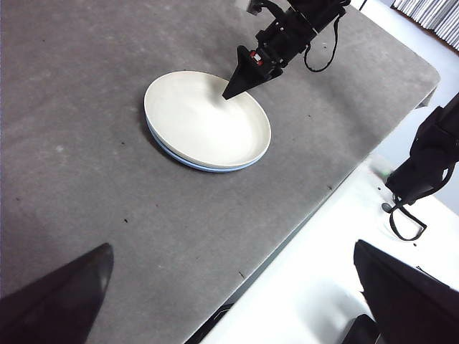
the white plate at <214, 132> lateral side	Left.
TCP to the white plate at <214, 132> along tool axis	41 centimeters.
